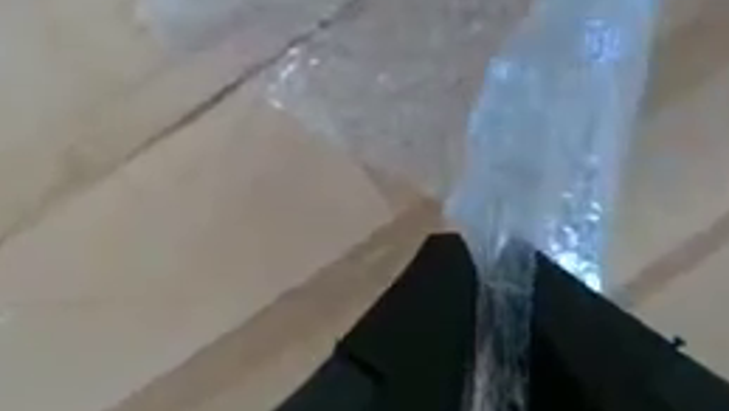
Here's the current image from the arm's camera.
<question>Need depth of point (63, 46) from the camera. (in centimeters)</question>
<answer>about 20.0 centimeters</answer>
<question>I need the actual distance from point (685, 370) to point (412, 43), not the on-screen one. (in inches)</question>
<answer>about 5.7 inches</answer>
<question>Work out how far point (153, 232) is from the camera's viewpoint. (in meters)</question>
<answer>about 0.206 meters</answer>
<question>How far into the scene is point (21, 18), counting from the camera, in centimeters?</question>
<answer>about 19.9 centimeters</answer>
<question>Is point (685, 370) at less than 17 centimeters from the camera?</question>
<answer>yes</answer>
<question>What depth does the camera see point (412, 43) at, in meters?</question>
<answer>about 0.207 meters</answer>
